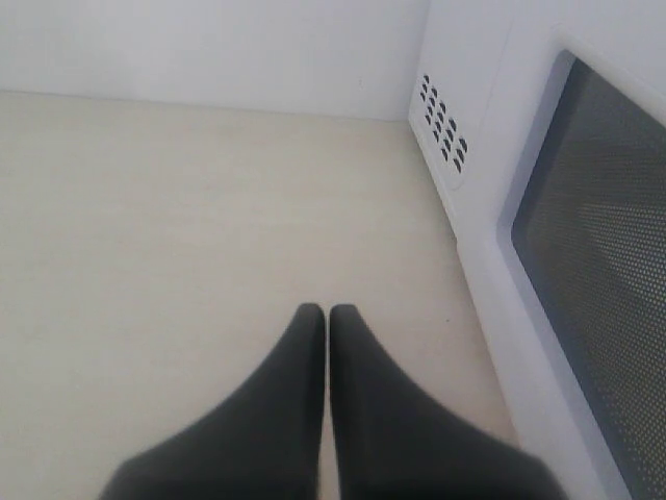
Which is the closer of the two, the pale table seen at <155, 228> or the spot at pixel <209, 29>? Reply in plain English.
In this photo, of the pale table seen at <155, 228> and the spot at pixel <209, 29>, the one closer to the camera is the pale table seen at <155, 228>.

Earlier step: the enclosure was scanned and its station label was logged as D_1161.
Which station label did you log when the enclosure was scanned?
D_1161

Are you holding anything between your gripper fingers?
No, there is nothing held between the fingers.

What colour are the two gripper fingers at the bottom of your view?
They are black.

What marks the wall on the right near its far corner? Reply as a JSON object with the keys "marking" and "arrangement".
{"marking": "small dark vent slots", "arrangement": "grouped in rows"}

